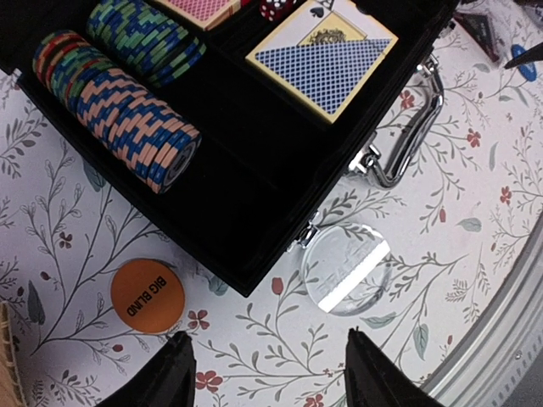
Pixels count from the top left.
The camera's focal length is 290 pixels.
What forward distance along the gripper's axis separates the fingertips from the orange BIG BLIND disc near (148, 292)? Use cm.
5.8 cm
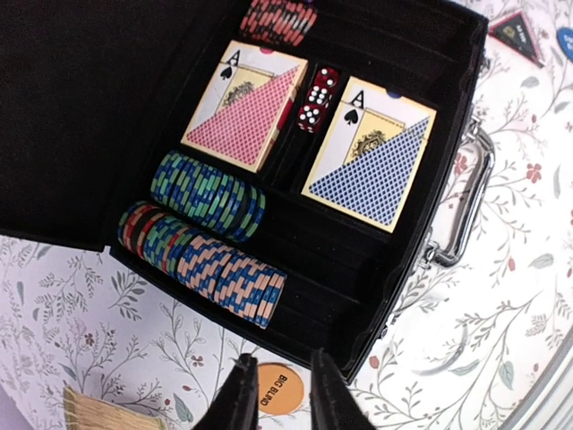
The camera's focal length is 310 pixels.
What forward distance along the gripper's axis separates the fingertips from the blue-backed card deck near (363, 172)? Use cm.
12.1 cm
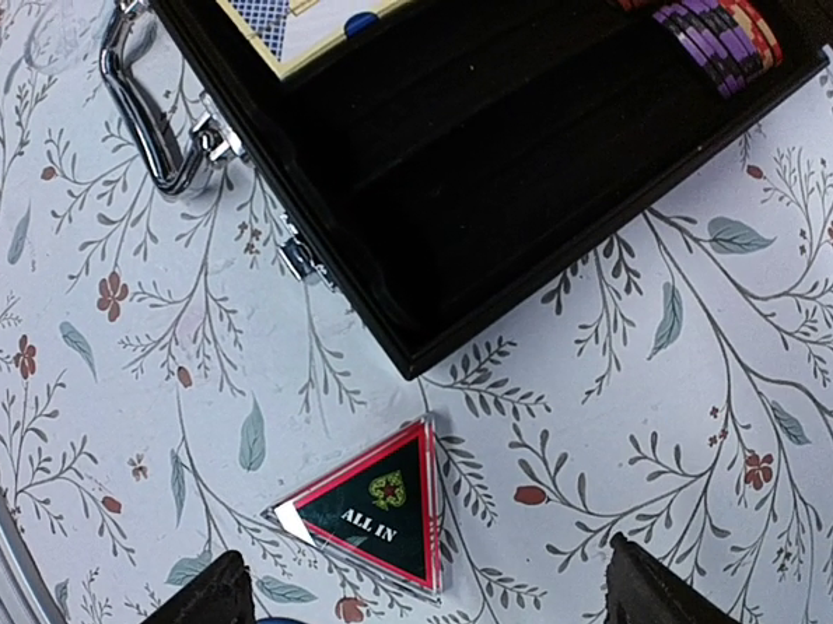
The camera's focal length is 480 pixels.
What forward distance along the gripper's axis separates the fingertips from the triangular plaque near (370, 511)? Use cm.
5.0 cm
